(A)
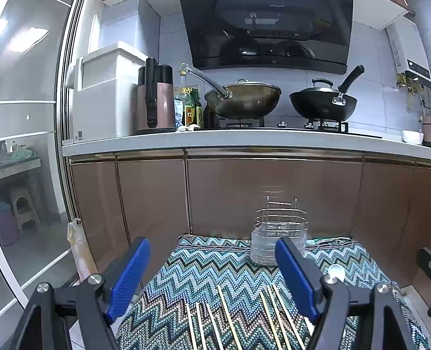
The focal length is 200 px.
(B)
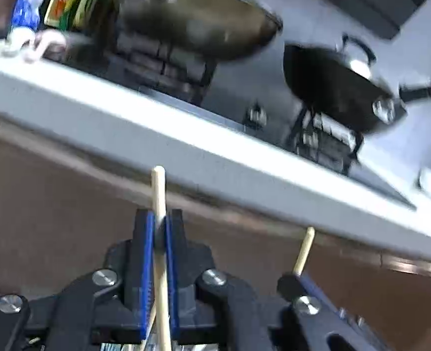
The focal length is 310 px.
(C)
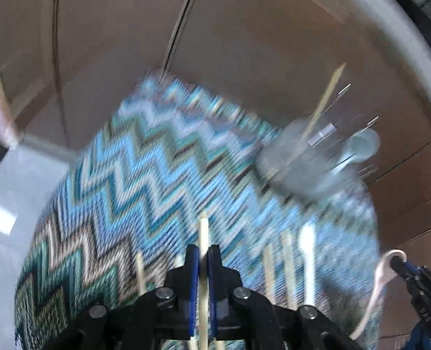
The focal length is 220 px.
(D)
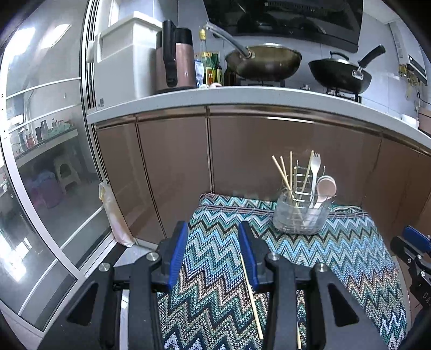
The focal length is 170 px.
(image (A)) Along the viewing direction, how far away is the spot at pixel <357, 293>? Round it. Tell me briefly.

The estimated depth of the spot at pixel <357, 293> from the camera is 6 cm.

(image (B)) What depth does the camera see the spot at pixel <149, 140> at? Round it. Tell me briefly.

In camera coordinates, the spot at pixel <149, 140> has a depth of 27 cm.

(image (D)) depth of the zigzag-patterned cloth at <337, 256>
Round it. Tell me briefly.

The camera sees the zigzag-patterned cloth at <337, 256> at a depth of 28 cm.

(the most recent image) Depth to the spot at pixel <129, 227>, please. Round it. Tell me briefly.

The estimated depth of the spot at pixel <129, 227> from the camera is 83 cm.

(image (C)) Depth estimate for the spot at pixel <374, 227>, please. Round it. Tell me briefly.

The depth of the spot at pixel <374, 227> is 41 cm.

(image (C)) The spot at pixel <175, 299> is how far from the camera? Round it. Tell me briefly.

The camera sees the spot at pixel <175, 299> at a depth of 7 cm.

